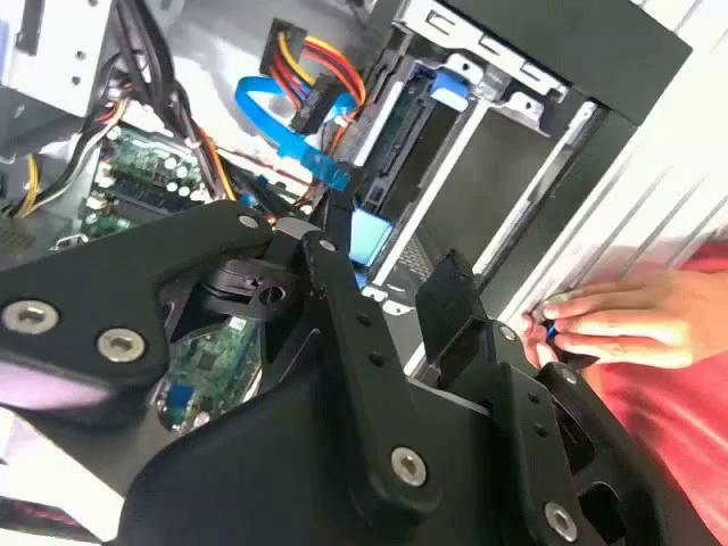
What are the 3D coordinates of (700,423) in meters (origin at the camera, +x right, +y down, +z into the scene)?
(0.420, 0.190, 0.554)

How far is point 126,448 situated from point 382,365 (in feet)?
0.14

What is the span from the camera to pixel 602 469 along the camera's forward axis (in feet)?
0.30

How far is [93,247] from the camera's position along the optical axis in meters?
0.08

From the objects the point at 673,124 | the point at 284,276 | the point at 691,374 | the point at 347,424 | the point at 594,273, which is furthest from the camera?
the point at 691,374

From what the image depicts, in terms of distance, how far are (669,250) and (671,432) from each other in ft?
0.99

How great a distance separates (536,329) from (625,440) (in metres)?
0.35

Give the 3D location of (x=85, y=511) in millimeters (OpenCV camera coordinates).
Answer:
(-37, 33, 60)

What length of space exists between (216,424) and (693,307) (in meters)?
0.43

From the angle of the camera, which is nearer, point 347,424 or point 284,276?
point 347,424

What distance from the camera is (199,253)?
0.293 feet

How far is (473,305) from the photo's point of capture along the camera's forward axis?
0.451 ft

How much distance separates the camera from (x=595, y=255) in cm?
43.9

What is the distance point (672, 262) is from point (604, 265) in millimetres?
59

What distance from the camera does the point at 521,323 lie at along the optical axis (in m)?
0.45

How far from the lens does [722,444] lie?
528mm

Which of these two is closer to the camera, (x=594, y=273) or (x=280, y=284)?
(x=280, y=284)

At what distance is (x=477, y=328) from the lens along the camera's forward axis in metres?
0.13

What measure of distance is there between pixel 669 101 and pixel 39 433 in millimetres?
449

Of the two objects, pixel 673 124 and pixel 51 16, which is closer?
pixel 51 16

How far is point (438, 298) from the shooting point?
0.15m

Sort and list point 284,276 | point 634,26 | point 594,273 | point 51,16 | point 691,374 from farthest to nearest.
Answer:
1. point 691,374
2. point 594,273
3. point 51,16
4. point 634,26
5. point 284,276

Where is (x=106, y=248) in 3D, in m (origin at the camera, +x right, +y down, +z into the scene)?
(-0.044, -0.004, 0.078)
